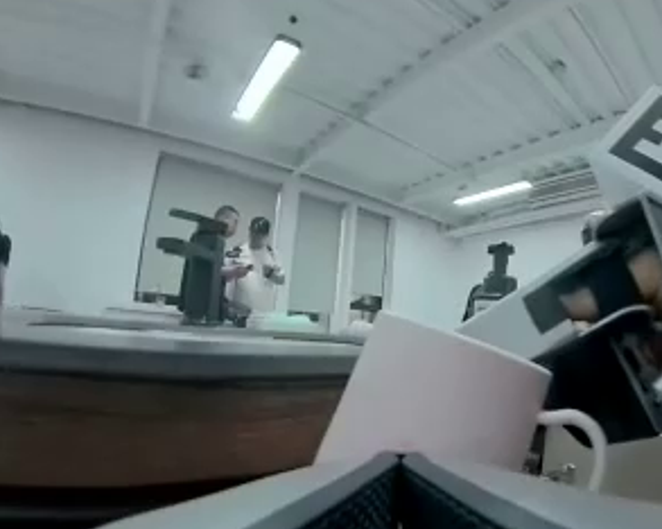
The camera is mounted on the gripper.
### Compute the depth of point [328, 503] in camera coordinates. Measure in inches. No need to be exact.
3 in.

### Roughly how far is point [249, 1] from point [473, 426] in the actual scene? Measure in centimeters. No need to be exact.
269 cm.

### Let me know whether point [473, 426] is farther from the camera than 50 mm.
Yes.

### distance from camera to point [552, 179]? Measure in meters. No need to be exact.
3.73 m.

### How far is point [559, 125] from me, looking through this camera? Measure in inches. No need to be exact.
126 in.

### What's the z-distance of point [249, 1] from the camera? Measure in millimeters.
1998 mm.

